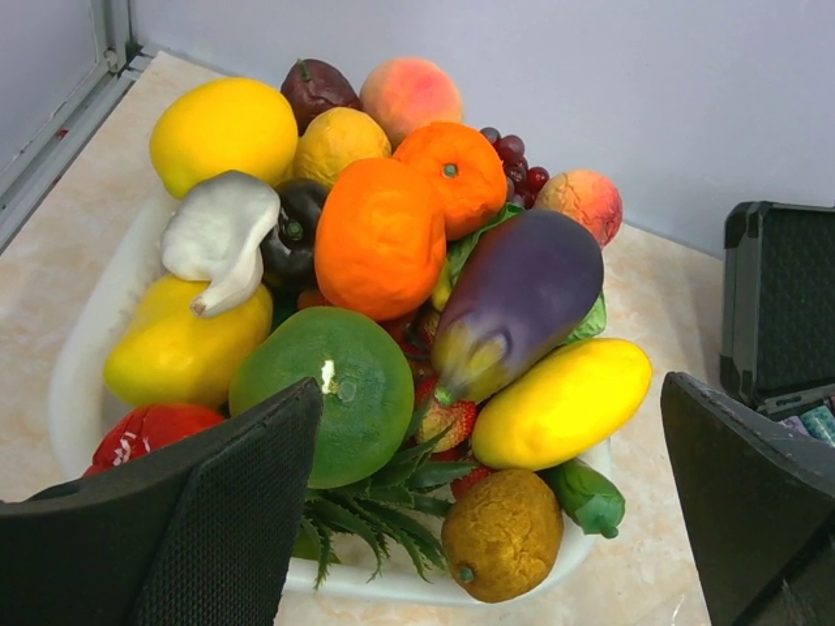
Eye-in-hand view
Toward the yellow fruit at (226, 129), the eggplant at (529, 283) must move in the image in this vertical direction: up.
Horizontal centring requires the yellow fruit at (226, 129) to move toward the right.
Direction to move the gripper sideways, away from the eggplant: left.
